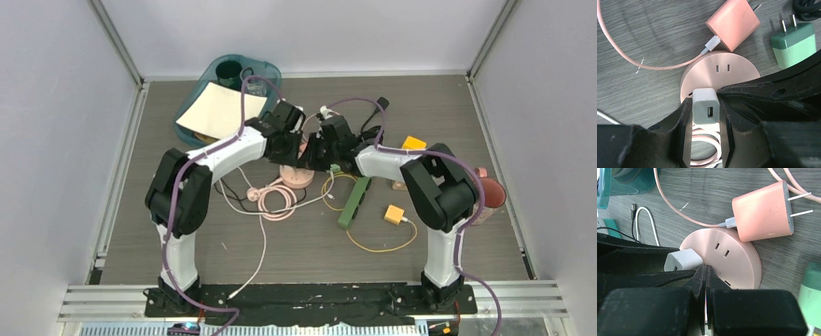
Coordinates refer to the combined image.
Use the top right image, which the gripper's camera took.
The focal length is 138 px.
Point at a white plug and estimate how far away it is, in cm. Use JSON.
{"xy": [706, 106], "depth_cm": 12.8}
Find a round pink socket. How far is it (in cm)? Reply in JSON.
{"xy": [719, 75], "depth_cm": 15.2}
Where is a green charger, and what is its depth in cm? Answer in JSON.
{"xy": [794, 45], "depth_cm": 15.4}
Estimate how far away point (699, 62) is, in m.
0.146
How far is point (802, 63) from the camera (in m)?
0.092
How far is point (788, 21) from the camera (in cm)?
17.1
